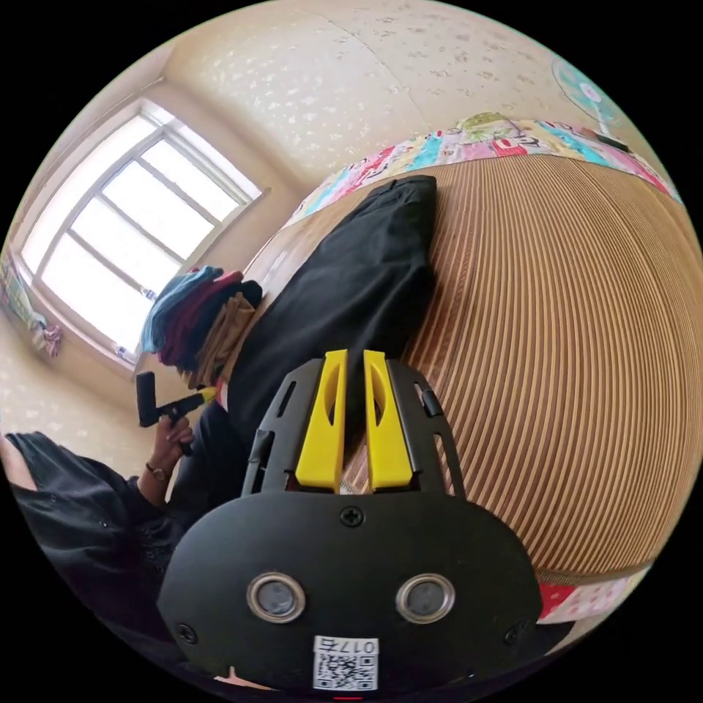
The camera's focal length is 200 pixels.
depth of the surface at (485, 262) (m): 0.20
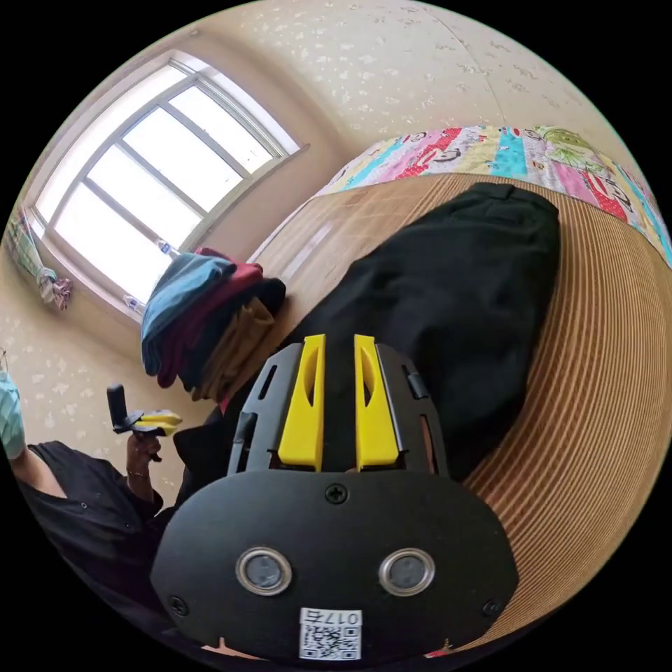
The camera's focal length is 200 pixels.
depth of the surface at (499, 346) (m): 0.15
